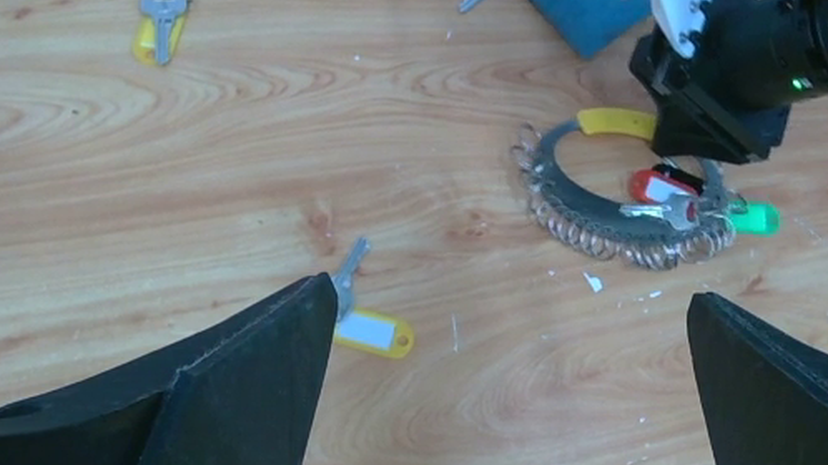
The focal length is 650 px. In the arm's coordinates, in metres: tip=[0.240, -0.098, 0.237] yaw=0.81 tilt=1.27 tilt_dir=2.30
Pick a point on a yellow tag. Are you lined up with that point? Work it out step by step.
Yellow tag: at (364, 331)
Spot straight below the gripper: (404, 400)
Offset right in the picture ≈ -0.025 m
Offset up in the picture ≈ 0.036 m
Picture right, in the arm's axes = (cos(yaw), sin(yaw)) = (cos(0.81), sin(0.81)) = (0.689, 0.724)
Picture up, in the arm's axes = (-sin(yaw), cos(yaw)) = (-0.724, 0.689)
Move = offset right · picture right + offset up · picture up = -0.025 · (0.689, 0.724) + 0.036 · (-0.724, 0.689) = (-0.043, 0.007) m
Goal = tip + move = (0.240, -0.098) + (-0.043, 0.007) = (0.197, -0.091) m
Distance to move = √((-0.043)² + 0.007²) = 0.044 m
Lined up (within 0.02 m)? 0.044 ≥ 0.02, so no
